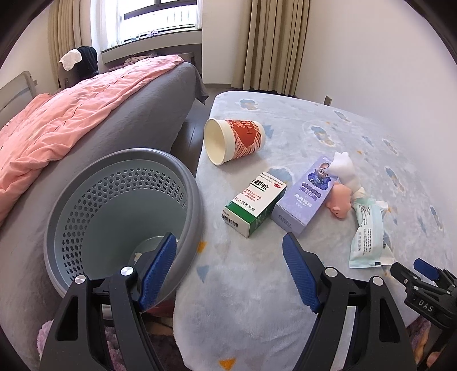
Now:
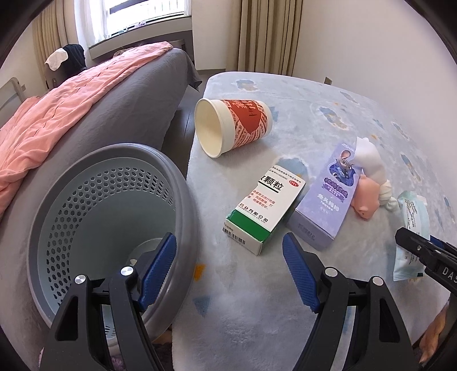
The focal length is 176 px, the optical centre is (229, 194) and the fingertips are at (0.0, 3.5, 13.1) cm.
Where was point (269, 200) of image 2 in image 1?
[257, 196]
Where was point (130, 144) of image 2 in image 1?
[147, 149]
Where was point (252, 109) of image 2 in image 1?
[249, 128]
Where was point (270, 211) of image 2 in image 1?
[257, 203]
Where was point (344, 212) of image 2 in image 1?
[316, 208]
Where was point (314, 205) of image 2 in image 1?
[291, 201]
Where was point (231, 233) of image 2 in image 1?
[227, 218]
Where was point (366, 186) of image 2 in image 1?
[339, 191]
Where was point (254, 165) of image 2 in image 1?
[249, 173]
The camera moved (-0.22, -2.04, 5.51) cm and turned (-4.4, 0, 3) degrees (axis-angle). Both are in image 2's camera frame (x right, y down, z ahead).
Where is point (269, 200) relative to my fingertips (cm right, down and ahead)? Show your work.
In image 1: (257, 196)
Lens distortion: small
Without the rotation = (257, 196) rotated by (4.4, 0, -3) degrees = (257, 181)
Shift in y = 181 − 200 = -19 px
Pixels from centre = 181 − 194 = -13 px
Depth = (focal length × move down − pixels from centre × move ahead) ÷ shift = (176 × (-2.04) − (-13) × 5.51) ÷ (-19) = (-359.04 − (-71.63)) ÷ (-19) = -287.41 ÷ (-19) = 15.1 cm
Right of the camera = (x − centre x) × depth ÷ focal length = (269 − 229) × 15.1 ÷ 176 = 3.4 cm
Down from the camera = (y − centre y) × depth ÷ focal length = (200 − 194) × 15.1 ÷ 176 = 0.5 cm
From the fingertips = (right, down, depth) − fingertips = (3.4, 0.5, 15.1) − (0.0, 3.5, 13.1) = (3.4, -3.0, 2.0) cm
Between the fingers? no
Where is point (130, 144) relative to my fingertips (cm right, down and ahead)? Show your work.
In image 1: (147, 149)
Lens distortion: too large to triangulate
Estimated depth ≈ 20.3 cm
Right of the camera ≈ -13.3 cm
Down from the camera ≈ -6.7 cm
From the fingertips = (right, down, depth) − fingertips = (-13.3, -6.7, 20.3) − (0.0, 3.5, 13.1) = (-13.3, -10.2, 7.2) cm
Between the fingers? no
